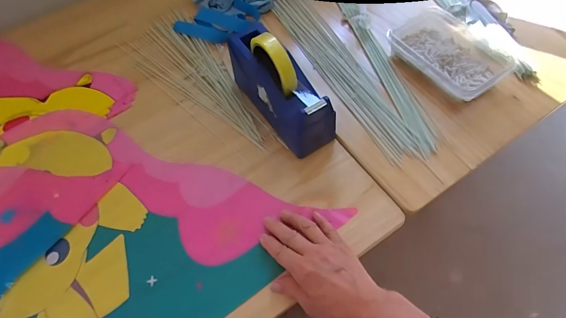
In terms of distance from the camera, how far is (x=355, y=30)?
0.617 m

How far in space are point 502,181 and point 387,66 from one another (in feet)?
1.967

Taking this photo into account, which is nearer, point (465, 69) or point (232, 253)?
point (232, 253)

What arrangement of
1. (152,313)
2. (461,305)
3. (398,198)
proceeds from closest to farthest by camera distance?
(152,313) < (398,198) < (461,305)

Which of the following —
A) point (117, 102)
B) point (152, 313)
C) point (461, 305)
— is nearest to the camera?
point (152, 313)

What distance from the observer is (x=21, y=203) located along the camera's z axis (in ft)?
1.617

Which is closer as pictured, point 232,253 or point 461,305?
point 232,253

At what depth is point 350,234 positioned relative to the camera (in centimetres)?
44.1

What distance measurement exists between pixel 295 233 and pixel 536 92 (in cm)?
44.9

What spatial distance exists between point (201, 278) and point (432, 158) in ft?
1.194

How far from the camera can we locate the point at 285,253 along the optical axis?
402mm

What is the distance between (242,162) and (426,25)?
0.404 metres

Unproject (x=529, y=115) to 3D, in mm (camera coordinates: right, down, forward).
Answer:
(376, -66, 510)

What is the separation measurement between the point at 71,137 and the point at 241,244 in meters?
0.343

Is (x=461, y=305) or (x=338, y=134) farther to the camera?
(x=461, y=305)

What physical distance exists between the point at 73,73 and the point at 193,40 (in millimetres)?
236

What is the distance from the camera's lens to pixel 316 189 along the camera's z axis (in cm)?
48.4

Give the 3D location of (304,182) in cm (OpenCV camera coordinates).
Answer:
(3.2, 3.4, 49.2)

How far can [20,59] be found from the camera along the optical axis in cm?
63.2

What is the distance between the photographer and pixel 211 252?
0.451 m

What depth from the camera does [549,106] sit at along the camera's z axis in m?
0.514

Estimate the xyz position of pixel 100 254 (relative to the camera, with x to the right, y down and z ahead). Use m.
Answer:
(-0.250, 0.131, 0.455)

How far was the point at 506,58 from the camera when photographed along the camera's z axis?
1.729 feet
